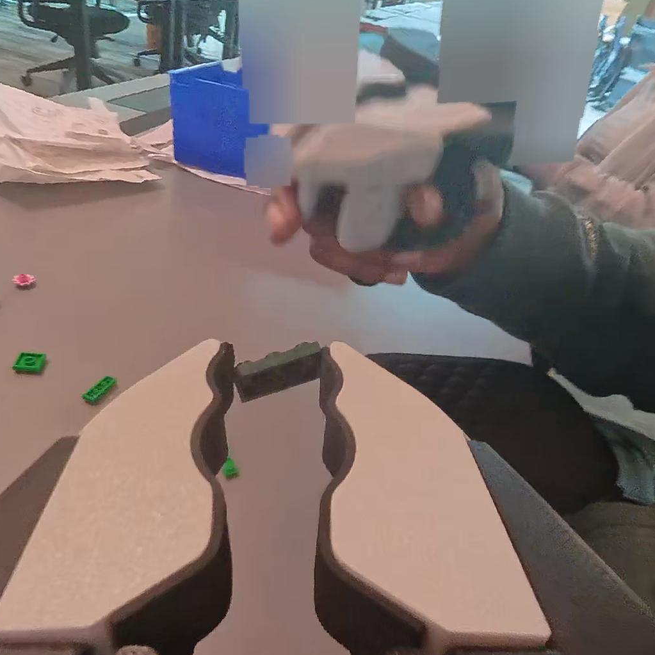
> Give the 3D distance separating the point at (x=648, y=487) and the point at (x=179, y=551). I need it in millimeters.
approx. 456mm
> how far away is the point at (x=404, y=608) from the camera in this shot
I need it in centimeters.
approx. 6.3cm
